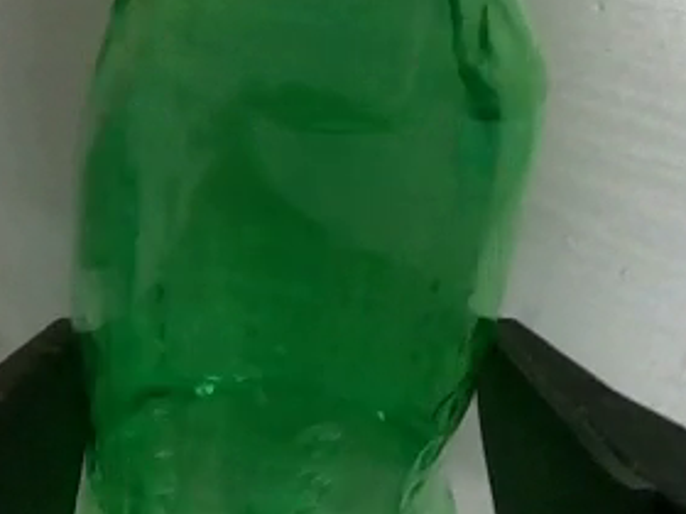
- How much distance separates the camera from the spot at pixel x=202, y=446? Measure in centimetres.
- The depth is 13.6 centimetres.
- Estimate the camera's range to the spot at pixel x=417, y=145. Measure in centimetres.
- 12.3 centimetres from the camera.
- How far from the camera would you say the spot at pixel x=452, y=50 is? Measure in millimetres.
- Estimated at 121 millimetres.
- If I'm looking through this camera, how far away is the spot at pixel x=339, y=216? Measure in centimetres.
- Close to 12.5 centimetres.
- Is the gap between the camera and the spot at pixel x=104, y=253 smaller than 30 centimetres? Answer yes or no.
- yes
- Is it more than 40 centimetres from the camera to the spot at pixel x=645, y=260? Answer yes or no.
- no
